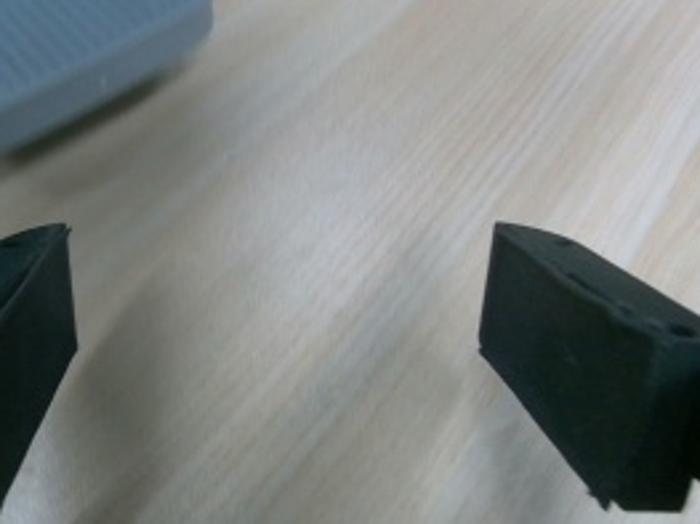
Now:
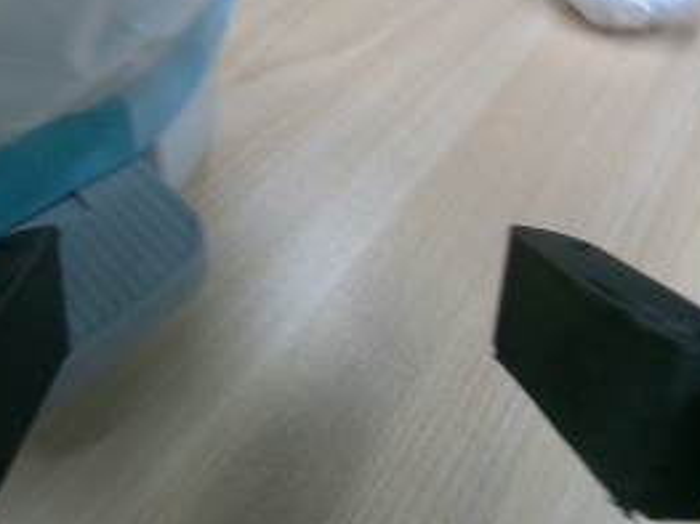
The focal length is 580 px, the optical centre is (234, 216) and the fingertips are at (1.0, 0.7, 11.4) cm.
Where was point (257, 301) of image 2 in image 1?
[254, 86]
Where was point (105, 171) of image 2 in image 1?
out of view
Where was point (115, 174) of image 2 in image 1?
out of view
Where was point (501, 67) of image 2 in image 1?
out of view
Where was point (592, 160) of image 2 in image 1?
out of view
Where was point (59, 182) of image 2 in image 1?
out of view
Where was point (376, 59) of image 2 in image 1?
out of view
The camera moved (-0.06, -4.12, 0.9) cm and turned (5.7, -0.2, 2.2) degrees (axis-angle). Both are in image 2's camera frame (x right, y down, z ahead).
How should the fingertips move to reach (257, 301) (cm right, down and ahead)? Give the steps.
In image 1: (254, 86)
Lens distortion: small
Without the rotation = (254, 86) rotated by (-5.7, 0.2, -2.2) degrees = (252, 145)
Disparity in y = 145 - 301 = -156 px
Pixels from centre = 145 - 216 = -71 px
Depth = (focal length × move down - pixels from centre × move ahead) / disparity = (580 × (-4.12) - (-71) × 0.9) / (-156) = (-2389.6 - (-63.9)) / (-156) = -2325.7 / (-156) = 14.9 cm
Right of the camera = (x - centre x) × depth / focal length = (257 - 234) × 14.9 / 580 = 0.6 cm
Down from the camera = (y - centre y) × depth / focal length = (301 - 216) × 14.9 / 580 = 2.2 cm
From the fingertips = (right, down, depth) - fingertips = (0.6, 2.2, 14.9) - (1.0, 0.7, 11.4) = (-0.4, 1.5, 3.5) cm
If I closed now, would that point be between the fingertips? no
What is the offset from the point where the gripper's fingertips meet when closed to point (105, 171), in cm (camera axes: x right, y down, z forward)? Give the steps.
In image 1: out of view, so can't triangulate
Depth by eye ≈ 13.0 cm
Right of the camera = (x - centre x) × depth / focal length = (105 - 234) × 13.0 / 580 = -2.9 cm
Down from the camera = (y - centre y) × depth / focal length = (171 - 216) × 13.0 / 580 = -1.0 cm
From the fingertips = (right, down, depth) - fingertips = (-2.9, -1.0, 13.0) - (1.0, 0.7, 11.4) = (-3.9, -1.7, 1.6) cm
If I closed now, would that point be between the fingertips? no
